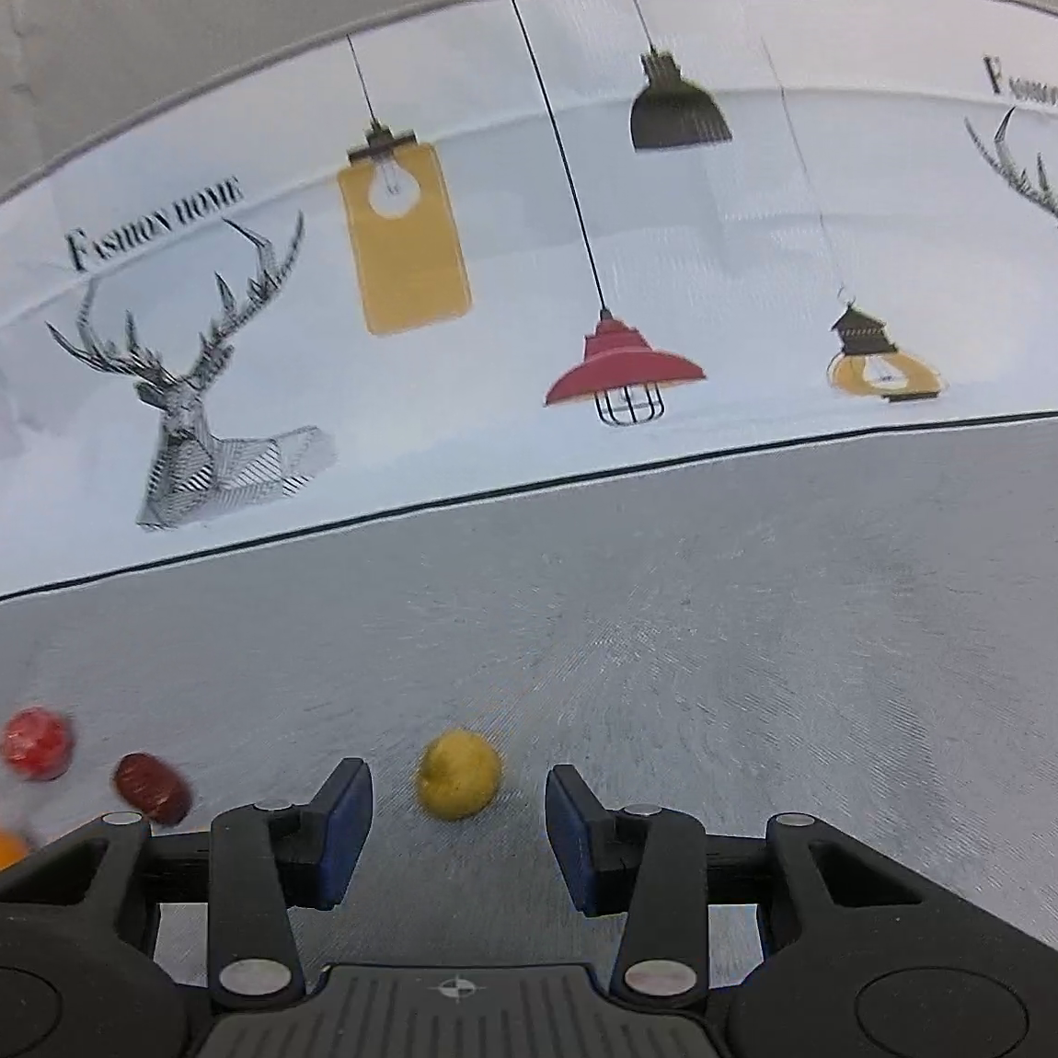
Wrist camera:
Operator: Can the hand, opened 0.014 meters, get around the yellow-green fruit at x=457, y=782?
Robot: no
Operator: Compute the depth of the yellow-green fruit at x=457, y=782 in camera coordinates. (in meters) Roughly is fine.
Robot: Close to 0.20 meters.
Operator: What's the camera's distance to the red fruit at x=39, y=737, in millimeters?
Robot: The depth is 249 millimeters.
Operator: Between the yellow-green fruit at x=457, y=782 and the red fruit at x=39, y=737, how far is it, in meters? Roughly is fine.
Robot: 0.18 meters or so.
